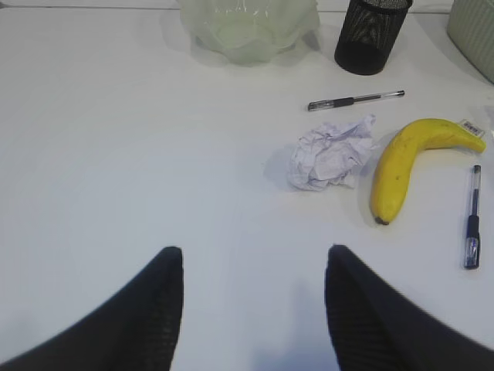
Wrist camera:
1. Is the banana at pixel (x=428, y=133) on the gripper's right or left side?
Right
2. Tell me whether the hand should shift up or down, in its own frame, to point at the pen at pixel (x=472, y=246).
Down
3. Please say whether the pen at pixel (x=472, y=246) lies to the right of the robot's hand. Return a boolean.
True
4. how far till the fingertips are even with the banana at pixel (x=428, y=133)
34.3 cm
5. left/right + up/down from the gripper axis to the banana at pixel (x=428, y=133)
Right: 21.1 cm and down: 4.7 cm
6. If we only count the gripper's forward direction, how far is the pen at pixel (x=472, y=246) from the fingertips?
24.2 cm
